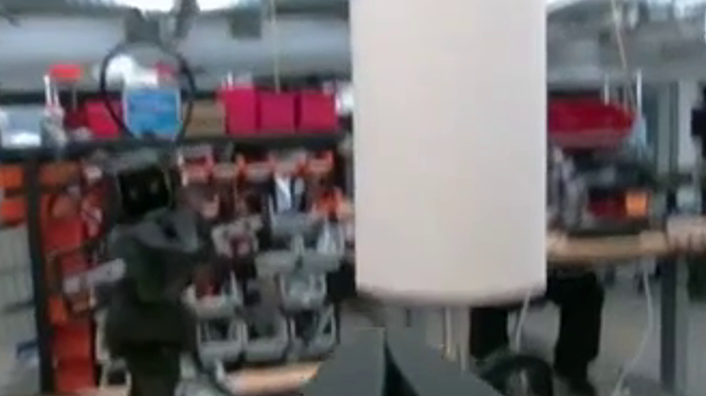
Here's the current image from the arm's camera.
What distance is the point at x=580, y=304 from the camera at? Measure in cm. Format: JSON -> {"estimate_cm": 321}
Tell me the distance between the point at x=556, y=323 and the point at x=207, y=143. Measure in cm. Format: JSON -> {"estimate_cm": 213}
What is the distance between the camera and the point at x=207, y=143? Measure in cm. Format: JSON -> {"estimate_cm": 223}
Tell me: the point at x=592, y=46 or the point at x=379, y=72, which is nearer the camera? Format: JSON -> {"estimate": "point at x=379, y=72"}
